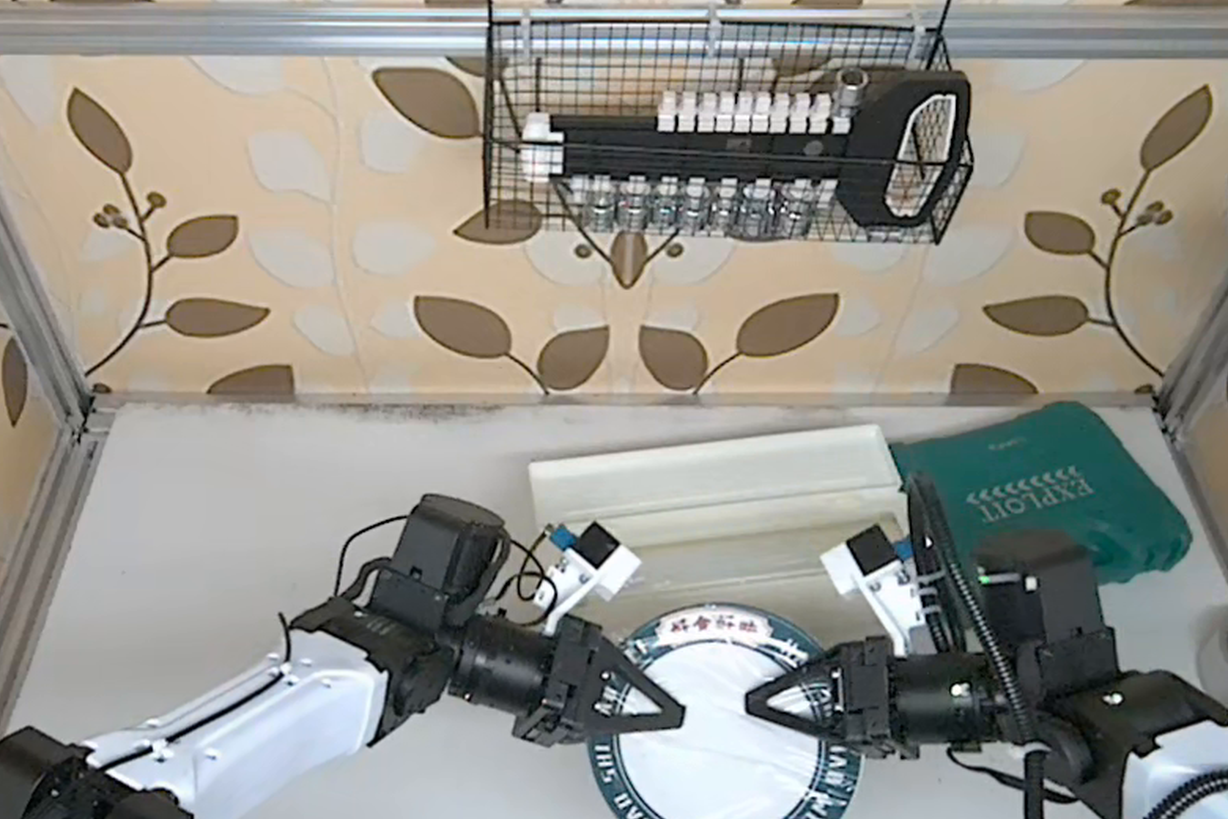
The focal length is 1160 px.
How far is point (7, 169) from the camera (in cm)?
105.9
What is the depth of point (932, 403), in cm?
126.0
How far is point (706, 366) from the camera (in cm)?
124.0
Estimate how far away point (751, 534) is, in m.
1.041
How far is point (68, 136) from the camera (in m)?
1.032
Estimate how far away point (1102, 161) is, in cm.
104.7
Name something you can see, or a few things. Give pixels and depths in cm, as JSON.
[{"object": "black socket set holder", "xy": [891, 148], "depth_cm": 85.6}]
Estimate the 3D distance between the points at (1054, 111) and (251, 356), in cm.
80.9
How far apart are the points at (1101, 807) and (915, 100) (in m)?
0.499
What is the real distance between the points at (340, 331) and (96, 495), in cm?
29.8
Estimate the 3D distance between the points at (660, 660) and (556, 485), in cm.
30.1
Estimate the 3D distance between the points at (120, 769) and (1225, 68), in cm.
101.1
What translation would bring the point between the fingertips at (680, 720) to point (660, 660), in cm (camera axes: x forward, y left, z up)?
1.1, 1.3, 3.9
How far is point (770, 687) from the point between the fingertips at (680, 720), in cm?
6.4
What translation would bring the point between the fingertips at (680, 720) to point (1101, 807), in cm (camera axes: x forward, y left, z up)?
-16.8, -20.2, -1.6
